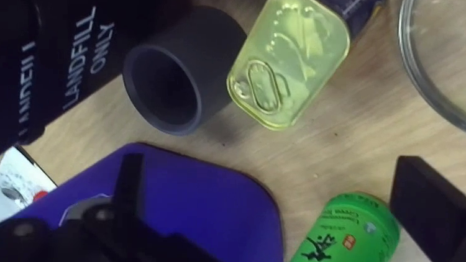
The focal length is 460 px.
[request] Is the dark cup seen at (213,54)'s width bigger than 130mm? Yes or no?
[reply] No.
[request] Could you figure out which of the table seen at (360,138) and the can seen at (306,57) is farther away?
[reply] table
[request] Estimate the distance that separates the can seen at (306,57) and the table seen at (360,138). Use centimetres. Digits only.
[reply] 13.1
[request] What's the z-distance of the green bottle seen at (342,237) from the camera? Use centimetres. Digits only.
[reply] 35.1
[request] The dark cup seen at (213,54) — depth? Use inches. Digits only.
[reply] 14.4
